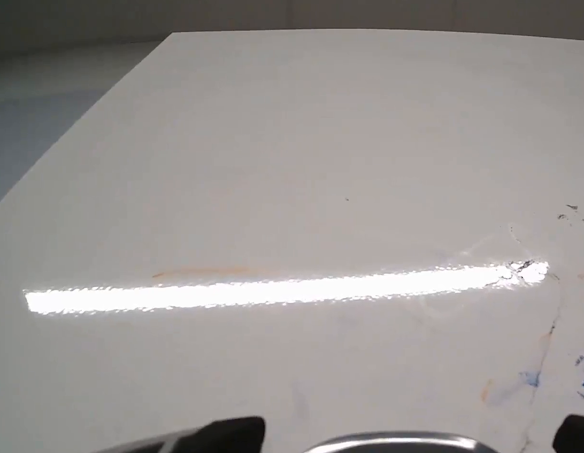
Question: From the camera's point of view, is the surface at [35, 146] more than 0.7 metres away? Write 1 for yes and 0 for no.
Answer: 1

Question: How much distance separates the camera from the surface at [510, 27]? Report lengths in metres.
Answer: Depth: 1.652 metres.

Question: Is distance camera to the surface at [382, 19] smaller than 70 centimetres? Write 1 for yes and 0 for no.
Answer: 0

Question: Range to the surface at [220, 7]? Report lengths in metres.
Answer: The surface at [220, 7] sits about 1.705 metres away.

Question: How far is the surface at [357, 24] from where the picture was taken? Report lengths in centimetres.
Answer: 169.4 centimetres, roughly.

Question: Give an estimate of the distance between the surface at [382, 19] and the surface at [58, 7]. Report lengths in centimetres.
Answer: Around 113.8 centimetres.

